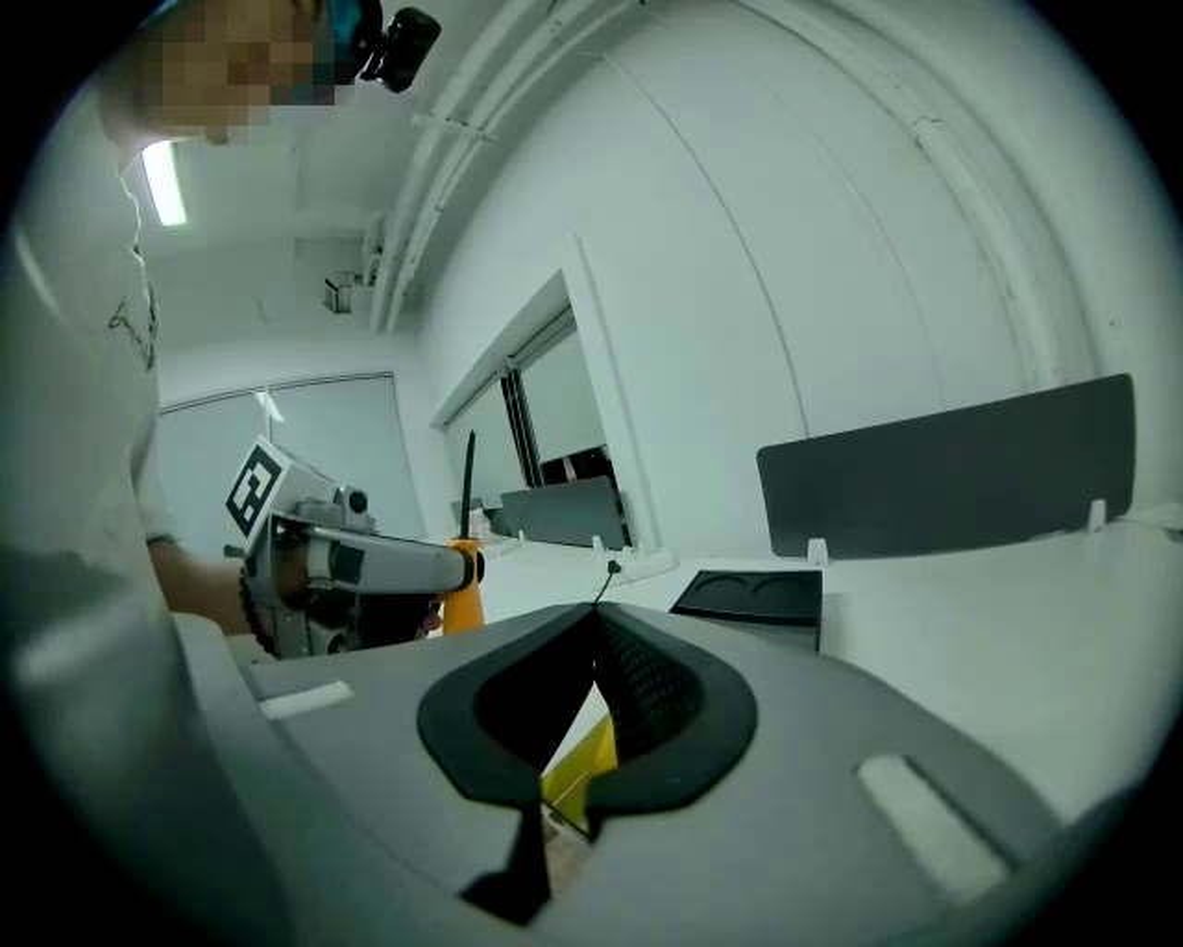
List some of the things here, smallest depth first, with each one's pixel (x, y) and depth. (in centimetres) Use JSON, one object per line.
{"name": "black tray", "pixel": [756, 598], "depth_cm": 33.6}
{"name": "dark gray desk divider", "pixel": [573, 513], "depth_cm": 98.5}

